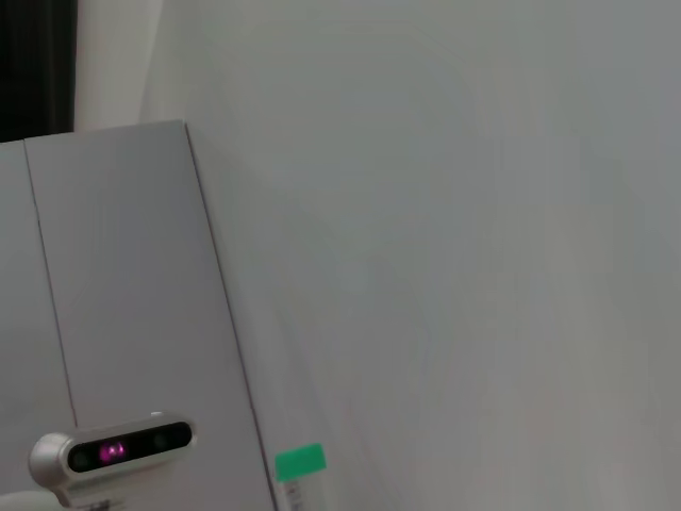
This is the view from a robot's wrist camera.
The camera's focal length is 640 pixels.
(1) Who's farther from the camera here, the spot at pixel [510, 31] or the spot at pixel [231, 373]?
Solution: The spot at pixel [231, 373]
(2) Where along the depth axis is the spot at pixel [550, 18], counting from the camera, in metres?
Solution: Approx. 0.51 m
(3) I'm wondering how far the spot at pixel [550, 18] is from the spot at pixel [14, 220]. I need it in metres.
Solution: Approx. 1.14 m
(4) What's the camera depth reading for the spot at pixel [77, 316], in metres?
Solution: Approx. 1.28 m
